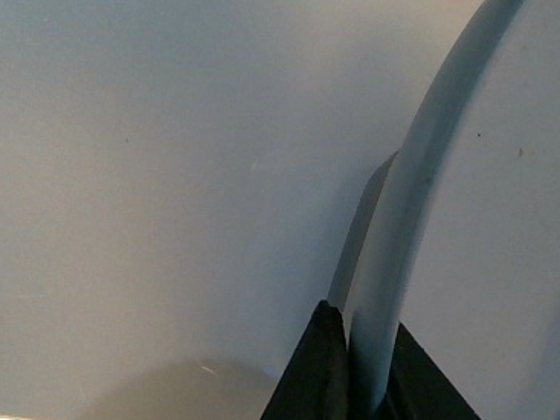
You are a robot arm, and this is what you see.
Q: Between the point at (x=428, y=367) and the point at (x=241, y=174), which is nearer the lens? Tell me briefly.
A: Should be the point at (x=428, y=367).
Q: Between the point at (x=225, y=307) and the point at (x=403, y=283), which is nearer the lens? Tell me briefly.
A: Should be the point at (x=403, y=283).
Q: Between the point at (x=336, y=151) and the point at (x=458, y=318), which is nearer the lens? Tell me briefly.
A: Should be the point at (x=458, y=318).
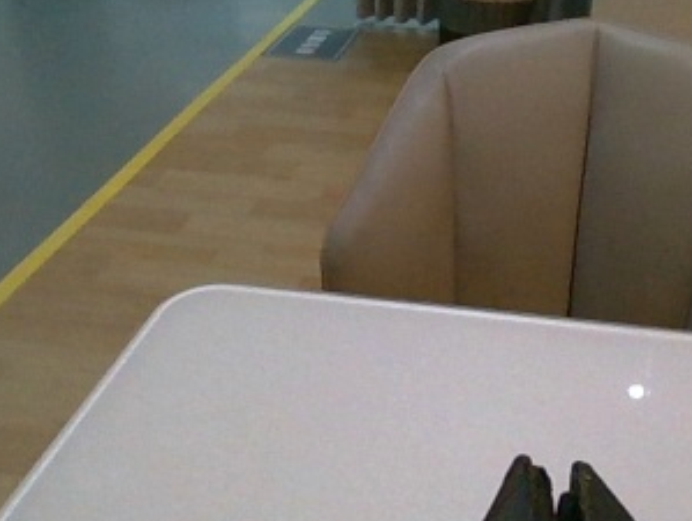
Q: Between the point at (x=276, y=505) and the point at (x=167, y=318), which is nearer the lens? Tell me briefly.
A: Should be the point at (x=276, y=505).
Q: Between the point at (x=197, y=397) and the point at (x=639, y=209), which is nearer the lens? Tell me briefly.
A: Should be the point at (x=197, y=397).
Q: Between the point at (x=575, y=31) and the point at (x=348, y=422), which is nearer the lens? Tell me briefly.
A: Should be the point at (x=348, y=422).
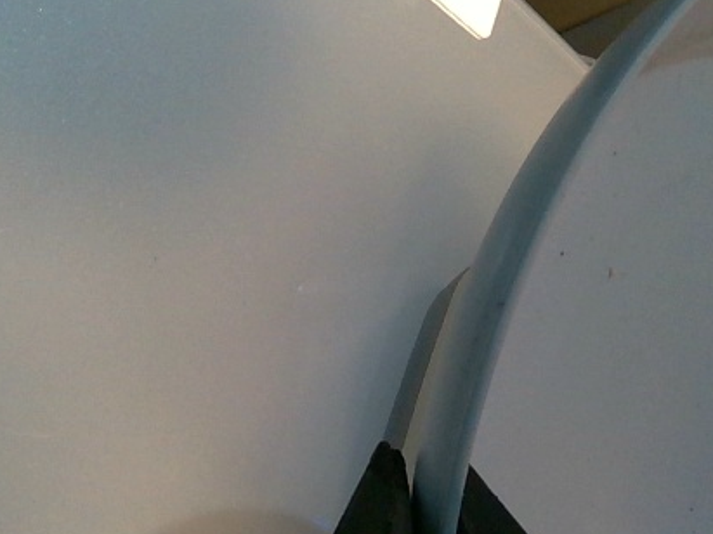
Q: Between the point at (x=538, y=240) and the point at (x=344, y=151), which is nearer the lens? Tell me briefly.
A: Should be the point at (x=538, y=240).
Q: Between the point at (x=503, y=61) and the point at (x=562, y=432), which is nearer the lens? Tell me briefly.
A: Should be the point at (x=562, y=432).
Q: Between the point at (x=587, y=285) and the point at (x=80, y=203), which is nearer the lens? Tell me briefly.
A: Should be the point at (x=587, y=285).
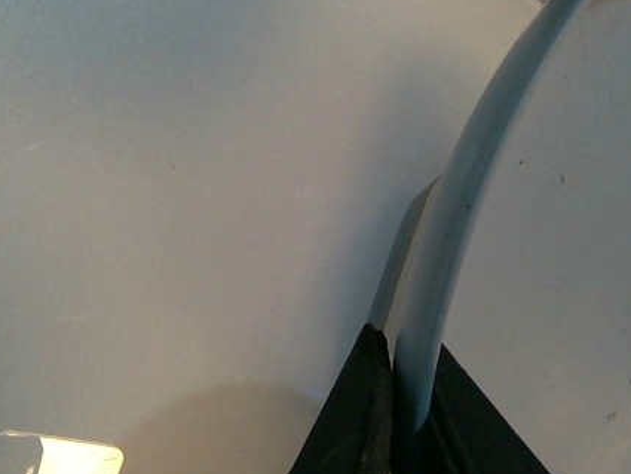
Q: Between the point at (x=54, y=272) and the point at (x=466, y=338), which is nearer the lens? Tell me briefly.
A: Should be the point at (x=466, y=338).
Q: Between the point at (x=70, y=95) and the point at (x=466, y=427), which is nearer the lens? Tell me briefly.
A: Should be the point at (x=466, y=427).
